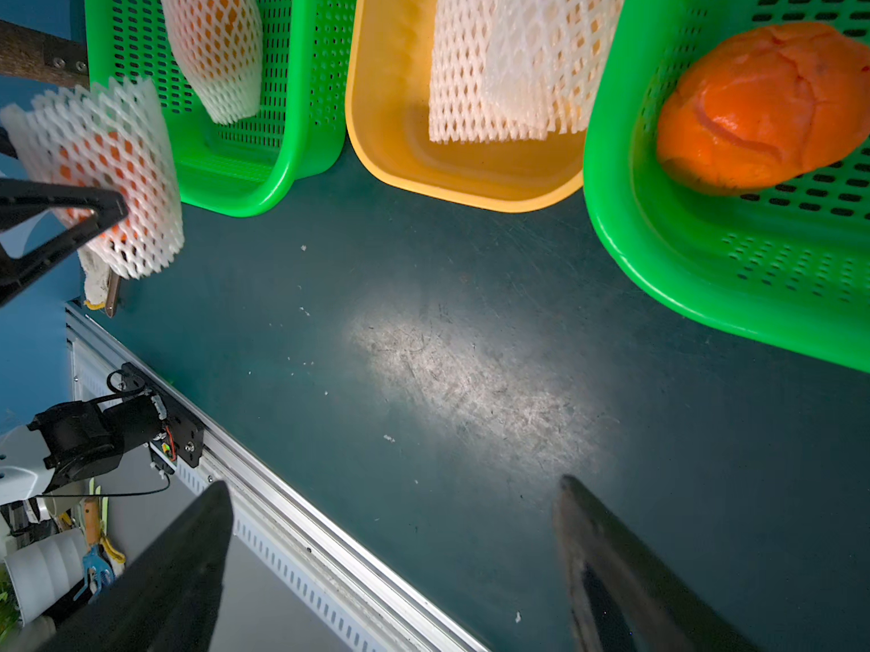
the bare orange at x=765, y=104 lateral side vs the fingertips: right
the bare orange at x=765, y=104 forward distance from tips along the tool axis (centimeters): 10.2
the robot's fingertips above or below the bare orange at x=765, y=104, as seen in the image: below
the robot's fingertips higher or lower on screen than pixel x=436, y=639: higher
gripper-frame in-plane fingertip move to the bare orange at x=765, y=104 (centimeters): 14.8 right, 8.1 up
